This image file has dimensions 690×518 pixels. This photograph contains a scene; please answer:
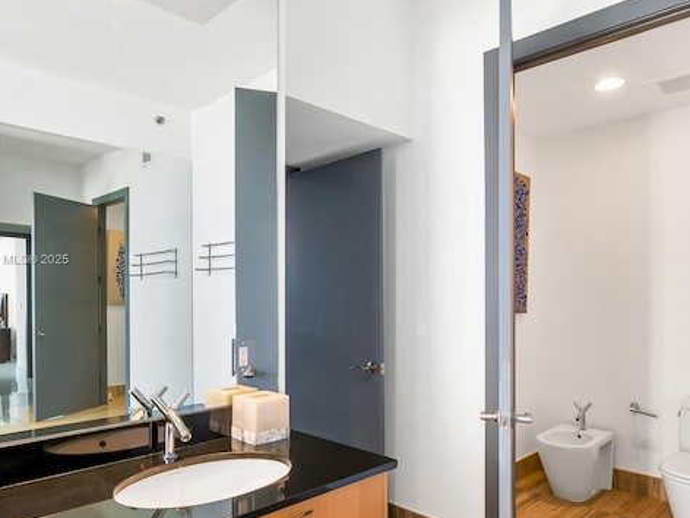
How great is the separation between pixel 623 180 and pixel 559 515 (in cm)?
207

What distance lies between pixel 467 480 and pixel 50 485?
171 cm

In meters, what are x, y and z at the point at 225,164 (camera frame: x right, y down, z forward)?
(-0.40, -0.32, 1.80)

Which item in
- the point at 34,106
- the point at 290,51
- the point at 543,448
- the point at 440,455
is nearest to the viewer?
the point at 34,106

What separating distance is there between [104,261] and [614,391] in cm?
320

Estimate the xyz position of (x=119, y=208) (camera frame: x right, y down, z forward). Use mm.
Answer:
(-629, -140, 1487)

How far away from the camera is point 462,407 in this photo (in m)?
2.38

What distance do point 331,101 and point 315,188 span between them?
0.86 metres

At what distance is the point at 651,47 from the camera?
2.50m

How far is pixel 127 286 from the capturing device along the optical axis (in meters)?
1.51

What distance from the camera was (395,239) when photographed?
2.71 meters

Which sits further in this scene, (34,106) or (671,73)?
(671,73)

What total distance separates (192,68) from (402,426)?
6.20ft

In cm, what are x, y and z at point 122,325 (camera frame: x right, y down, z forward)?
(-62, 19, 149)

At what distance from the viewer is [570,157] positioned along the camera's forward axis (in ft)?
12.0

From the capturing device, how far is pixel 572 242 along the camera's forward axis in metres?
3.65

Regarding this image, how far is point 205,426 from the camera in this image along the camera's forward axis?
64.7 inches

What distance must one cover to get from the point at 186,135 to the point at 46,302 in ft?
2.13

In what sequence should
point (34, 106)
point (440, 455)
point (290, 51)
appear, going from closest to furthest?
point (34, 106)
point (290, 51)
point (440, 455)

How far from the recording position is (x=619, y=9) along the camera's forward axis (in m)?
1.92

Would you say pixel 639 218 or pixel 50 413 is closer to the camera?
pixel 50 413

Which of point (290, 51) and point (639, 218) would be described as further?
point (639, 218)

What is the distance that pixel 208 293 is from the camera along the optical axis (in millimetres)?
1747
